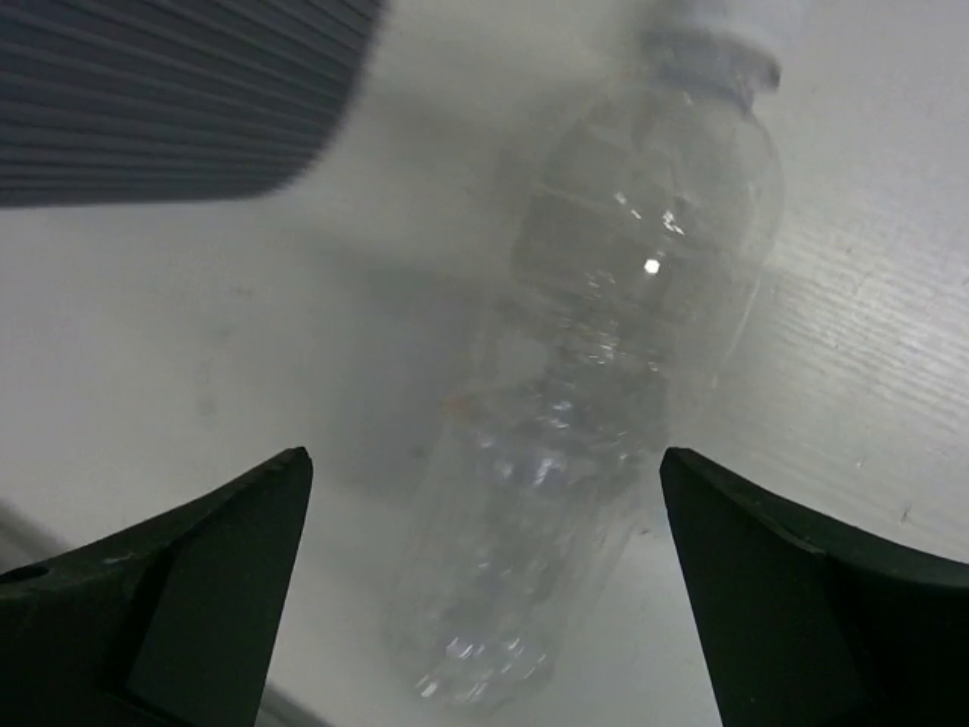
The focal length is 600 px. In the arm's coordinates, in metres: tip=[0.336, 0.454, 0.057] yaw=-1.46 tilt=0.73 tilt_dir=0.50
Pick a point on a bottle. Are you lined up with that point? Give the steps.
Bottle: at (616, 318)
Spot straight below the gripper: (540, 406)
Offset right in the picture: about 0.025 m
Offset up in the picture: about 0.030 m
Picture right, in the arm's axes = (cos(yaw), sin(yaw)) = (cos(-1.46), sin(-1.46)) = (0.111, -0.994)
Picture up, in the arm's axes = (-sin(yaw), cos(yaw)) = (0.994, 0.111)
Move = offset right * picture right + offset up * picture up = 0.025 * (0.111, -0.994) + 0.030 * (0.994, 0.111) = (0.033, -0.022) m
New position = tip + move = (0.336, 0.454) + (0.033, -0.022) = (0.369, 0.432) m
Length of the move = sqrt(0.033^2 + (-0.022)^2) = 0.040 m
Lined up (within 0.02 m)? 0.040 >= 0.02, so no
